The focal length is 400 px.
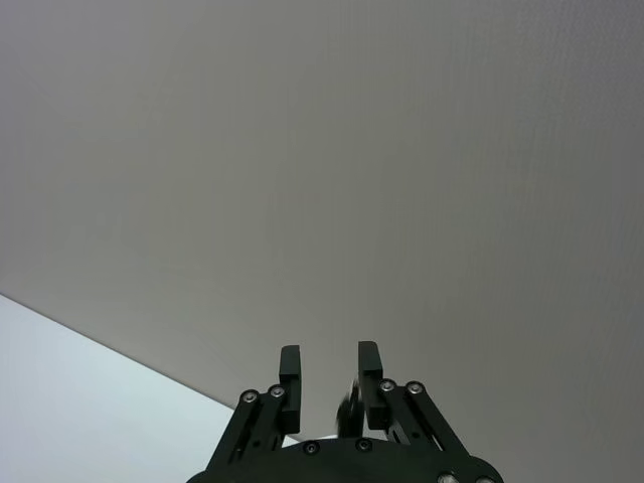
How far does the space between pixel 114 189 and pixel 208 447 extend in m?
0.263

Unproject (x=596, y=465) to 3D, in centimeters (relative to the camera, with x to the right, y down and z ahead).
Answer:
(16.2, 13.1, 23.0)

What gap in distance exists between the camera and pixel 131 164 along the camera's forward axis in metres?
0.355

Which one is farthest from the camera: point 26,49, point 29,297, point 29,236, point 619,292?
point 29,297

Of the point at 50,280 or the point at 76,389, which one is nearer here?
the point at 76,389

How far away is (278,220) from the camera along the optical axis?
0.290 m

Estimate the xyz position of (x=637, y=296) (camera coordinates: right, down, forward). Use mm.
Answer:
(153, 26, 189)

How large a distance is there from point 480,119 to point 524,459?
21.5cm

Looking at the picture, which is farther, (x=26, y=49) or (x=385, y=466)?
(x=26, y=49)

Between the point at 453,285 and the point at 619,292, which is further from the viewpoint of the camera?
the point at 453,285

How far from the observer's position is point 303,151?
257mm

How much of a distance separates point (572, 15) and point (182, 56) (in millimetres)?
238

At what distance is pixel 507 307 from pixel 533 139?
0.093m

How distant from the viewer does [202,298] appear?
1.218ft

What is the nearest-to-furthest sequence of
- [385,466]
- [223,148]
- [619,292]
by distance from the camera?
[385,466], [619,292], [223,148]

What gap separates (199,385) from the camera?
42.8 centimetres

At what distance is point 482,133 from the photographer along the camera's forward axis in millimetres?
199

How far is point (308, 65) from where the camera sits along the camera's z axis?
0.769 feet

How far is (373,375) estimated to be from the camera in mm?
152

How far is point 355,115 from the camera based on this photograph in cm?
23.0

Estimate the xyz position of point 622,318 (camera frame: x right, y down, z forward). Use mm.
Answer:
(151, 38, 195)

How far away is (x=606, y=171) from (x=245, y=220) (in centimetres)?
22.8

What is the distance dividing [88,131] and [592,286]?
41.5cm
